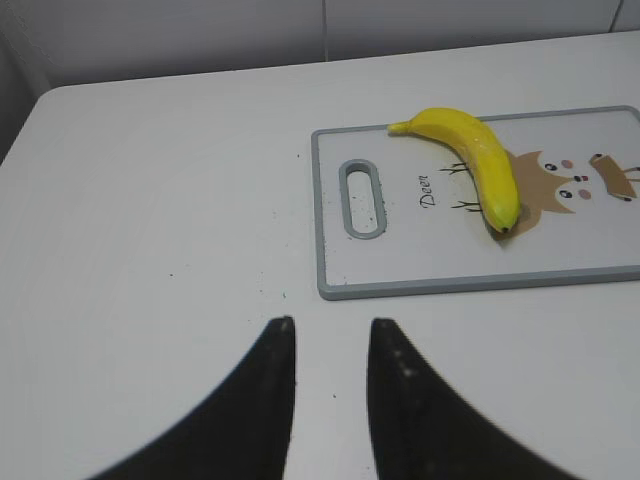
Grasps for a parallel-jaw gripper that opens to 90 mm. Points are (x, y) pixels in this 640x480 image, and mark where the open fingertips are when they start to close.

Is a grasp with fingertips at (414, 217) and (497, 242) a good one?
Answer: No

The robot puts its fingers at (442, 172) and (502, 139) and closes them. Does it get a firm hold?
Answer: Yes

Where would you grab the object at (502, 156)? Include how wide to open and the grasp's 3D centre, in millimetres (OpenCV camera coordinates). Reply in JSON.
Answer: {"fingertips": [[444, 161], [521, 181]], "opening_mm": 76, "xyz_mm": [158, -54, 491]}

